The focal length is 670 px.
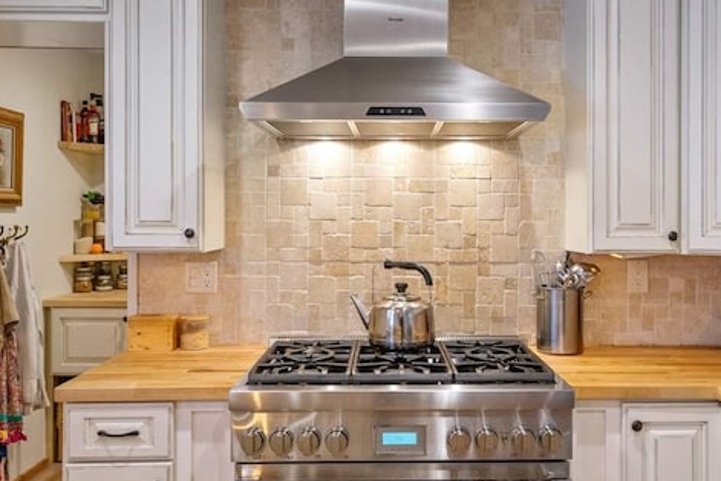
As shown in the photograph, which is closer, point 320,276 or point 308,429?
point 308,429

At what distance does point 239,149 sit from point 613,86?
1.37 m

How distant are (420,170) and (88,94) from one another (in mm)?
2845

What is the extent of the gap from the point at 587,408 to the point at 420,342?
576 millimetres

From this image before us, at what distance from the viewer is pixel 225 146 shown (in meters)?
2.53

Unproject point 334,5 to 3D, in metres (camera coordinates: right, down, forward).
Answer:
(-0.10, -0.90, 2.52)

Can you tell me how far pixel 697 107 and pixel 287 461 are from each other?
1.70 m

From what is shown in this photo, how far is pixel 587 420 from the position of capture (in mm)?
1983

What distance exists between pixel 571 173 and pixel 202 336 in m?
1.48

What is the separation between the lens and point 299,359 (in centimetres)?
217

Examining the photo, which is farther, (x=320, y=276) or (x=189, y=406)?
(x=320, y=276)

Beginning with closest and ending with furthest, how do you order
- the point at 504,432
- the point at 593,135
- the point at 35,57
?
the point at 504,432
the point at 593,135
the point at 35,57

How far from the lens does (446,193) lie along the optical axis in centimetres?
252

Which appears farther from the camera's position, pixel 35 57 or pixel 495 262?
pixel 35 57

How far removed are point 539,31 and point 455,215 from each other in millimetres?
776

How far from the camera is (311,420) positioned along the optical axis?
1.89 m

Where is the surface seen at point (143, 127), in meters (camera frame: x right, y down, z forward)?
(-0.72, -0.37, 2.23)

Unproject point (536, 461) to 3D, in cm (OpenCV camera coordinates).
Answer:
(49, 62, 187)

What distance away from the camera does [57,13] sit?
221cm

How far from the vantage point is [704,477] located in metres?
1.94

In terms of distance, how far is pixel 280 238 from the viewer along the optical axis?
8.41 ft

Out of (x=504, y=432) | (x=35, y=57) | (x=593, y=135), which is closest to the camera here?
(x=504, y=432)

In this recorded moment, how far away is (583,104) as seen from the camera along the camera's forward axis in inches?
89.1
